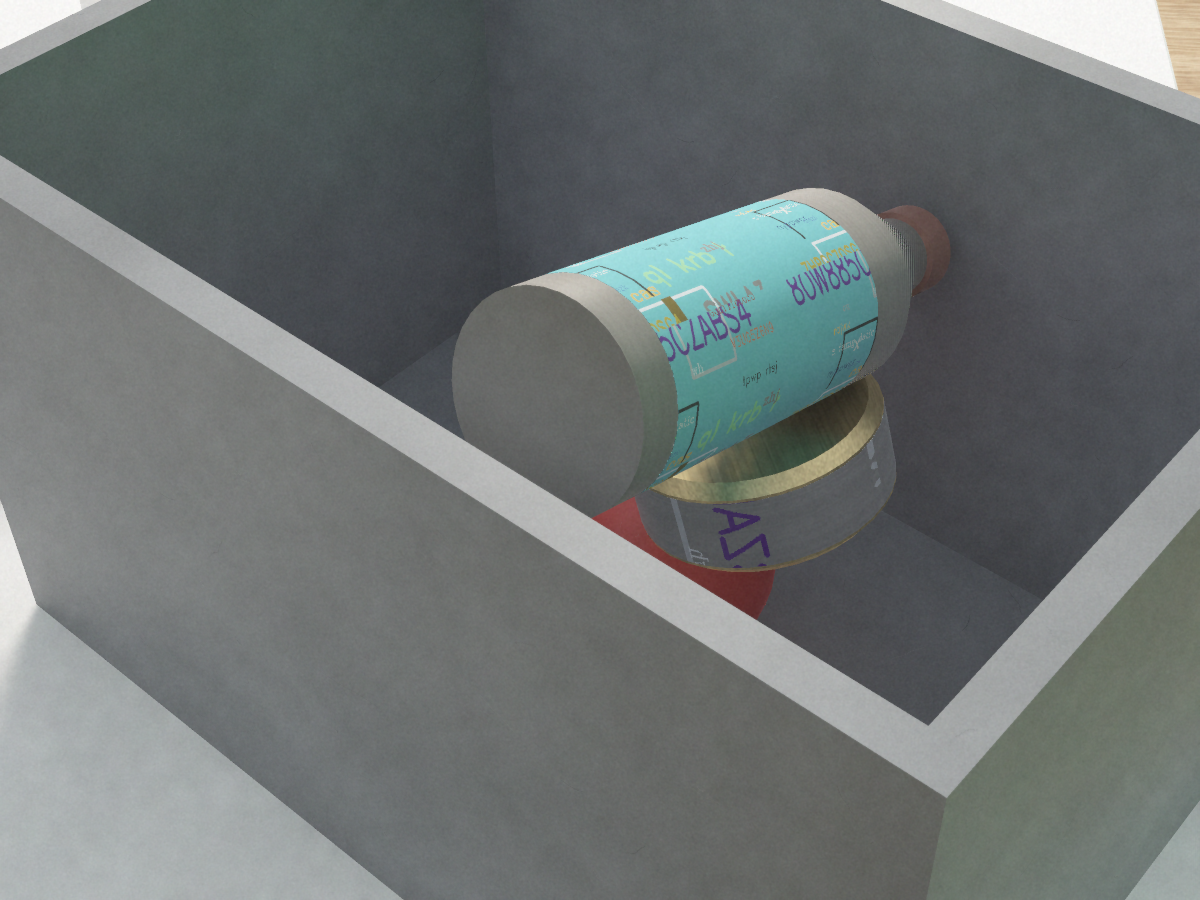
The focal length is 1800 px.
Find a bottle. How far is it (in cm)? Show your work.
Location: (688, 341)
Edges: (656, 236), (754, 433)
Size in the image = sqrt((754 - 656)^2 + (433 - 236)^2) = 220 px
Actual size: about 6.1 cm
Distance from the camera = focal length * actual size / size in the image = 1800 * 6.1 / 220 = 49.9 cm
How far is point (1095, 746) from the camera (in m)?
0.441
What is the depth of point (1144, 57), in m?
0.962
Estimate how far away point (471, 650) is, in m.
0.459
